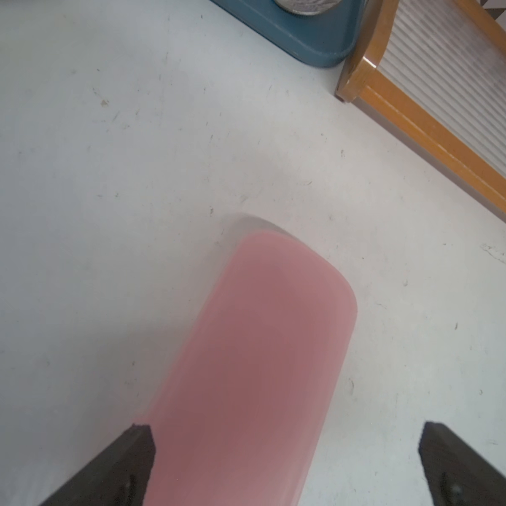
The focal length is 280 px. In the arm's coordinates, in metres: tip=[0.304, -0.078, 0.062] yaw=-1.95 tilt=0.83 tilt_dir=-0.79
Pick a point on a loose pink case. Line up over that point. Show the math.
Loose pink case: at (264, 350)
Spot straight below the gripper: (234, 408)
Gap right in the picture ~ 0.015 m
Gap up in the picture ~ 0.024 m
Picture right, in the arm's axes = (cos(yaw), sin(yaw)) = (cos(-1.95), sin(-1.95)) = (-0.370, -0.929)
Picture up, in the arm's axes = (-sin(yaw), cos(yaw)) = (0.929, -0.370)
Move = gap right * picture right + gap up * picture up = 0.015 * (-0.370, -0.929) + 0.024 * (0.929, -0.370) = (0.017, -0.023) m
Goal = tip + move = (0.304, -0.078) + (0.017, -0.023) = (0.321, -0.101) m
Distance to move = sqrt(0.017**2 + (-0.023)**2) = 0.029 m
Lined up before moving (within 0.02 m)? 0.029 >= 0.02, so no
